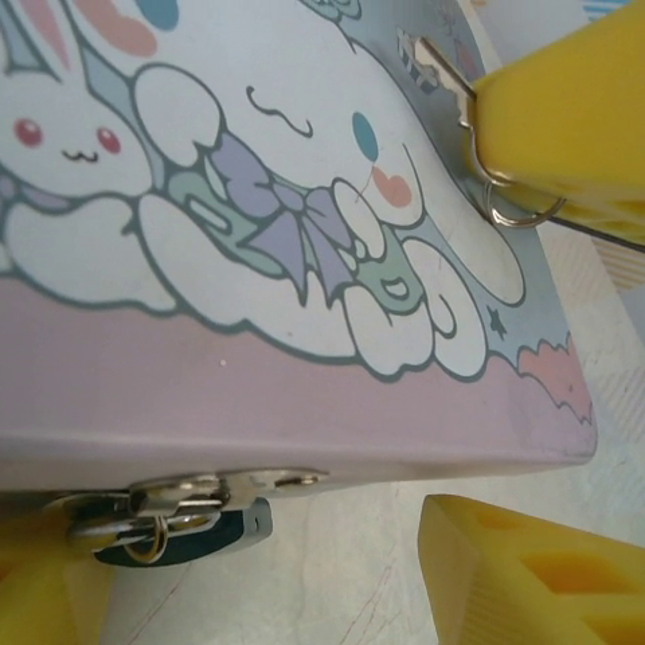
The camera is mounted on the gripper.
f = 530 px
Operator: Going 6 centimetres along the direction the fingers point: short of the key at column 440, row 74 still? Write 1 for yes and 0 for no.
Robot: 0
Operator: Is the gap between the fingertips and the pale cartoon tin at column 246, row 336 smaller than 10 centimetres? Write 1 for yes and 0 for no.
Robot: 1
Operator: What planar nudge makes the fingers point straight at the key at column 440, row 74?
Robot: right 2.9 centimetres and up 7.1 centimetres
